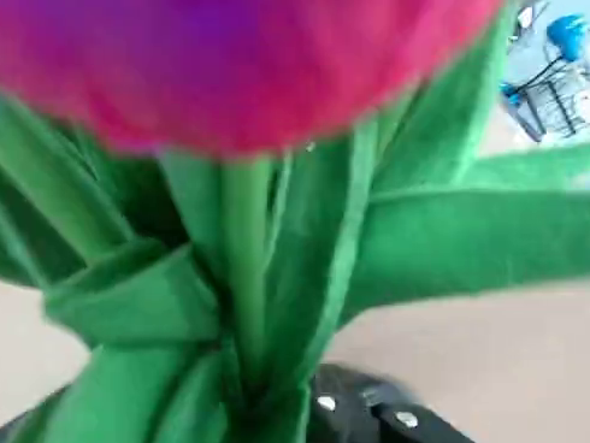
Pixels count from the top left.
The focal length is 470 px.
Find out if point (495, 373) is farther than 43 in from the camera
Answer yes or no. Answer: no
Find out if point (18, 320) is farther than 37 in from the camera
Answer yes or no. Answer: no
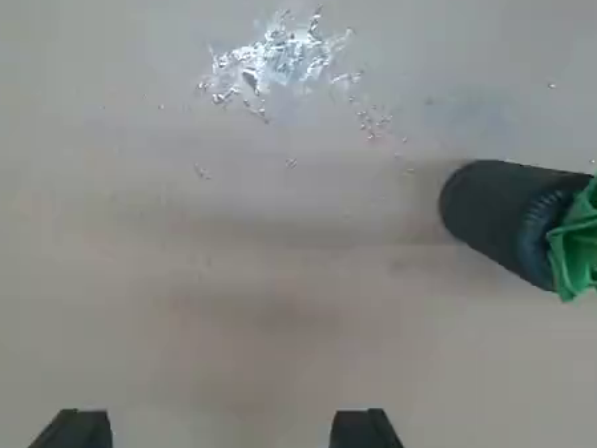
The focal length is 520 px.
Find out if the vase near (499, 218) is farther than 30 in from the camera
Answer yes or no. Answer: no
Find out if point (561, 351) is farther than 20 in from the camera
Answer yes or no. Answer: yes
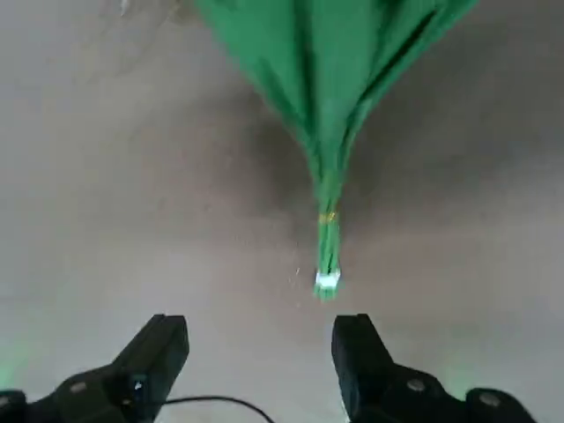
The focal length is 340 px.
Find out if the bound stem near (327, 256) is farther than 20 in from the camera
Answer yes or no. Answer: no
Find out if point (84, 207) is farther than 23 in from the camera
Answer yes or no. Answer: no
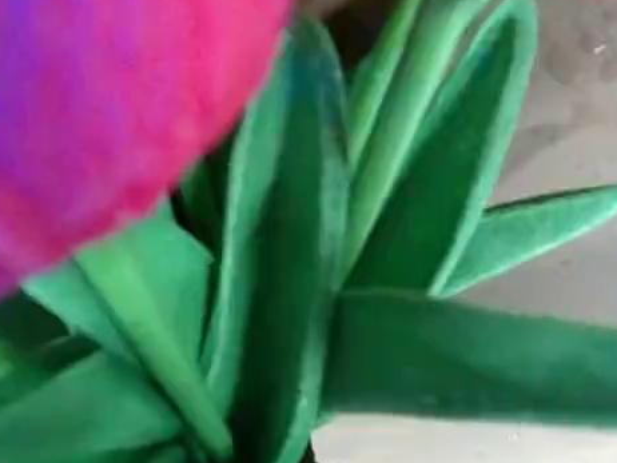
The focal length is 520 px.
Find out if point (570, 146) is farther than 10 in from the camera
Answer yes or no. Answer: no
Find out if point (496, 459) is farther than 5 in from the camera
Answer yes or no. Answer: yes
